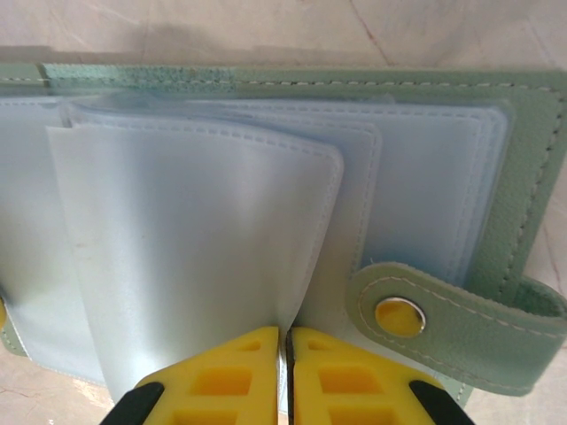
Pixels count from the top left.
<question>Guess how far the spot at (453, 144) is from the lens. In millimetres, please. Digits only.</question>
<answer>63</answer>
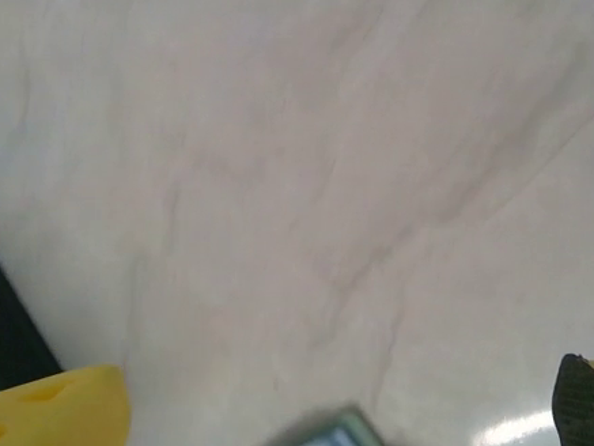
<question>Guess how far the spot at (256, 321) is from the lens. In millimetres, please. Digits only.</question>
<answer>304</answer>
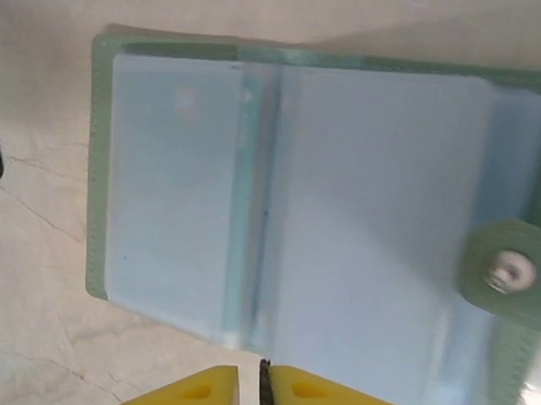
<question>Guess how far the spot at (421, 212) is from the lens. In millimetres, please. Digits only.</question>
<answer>131</answer>
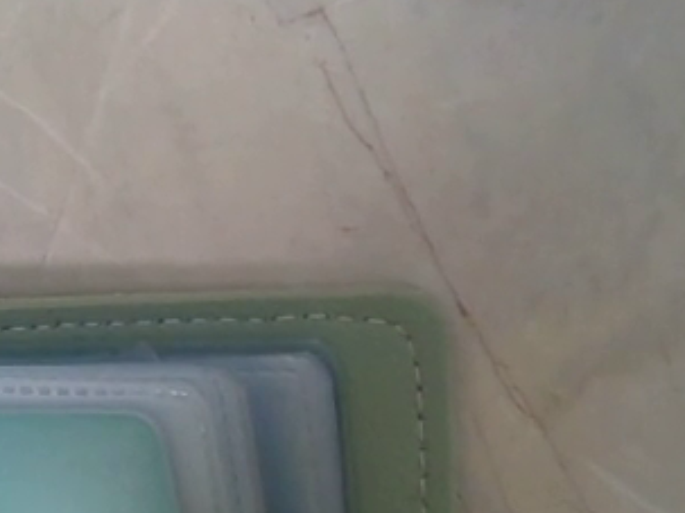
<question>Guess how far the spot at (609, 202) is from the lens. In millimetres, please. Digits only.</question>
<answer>79</answer>
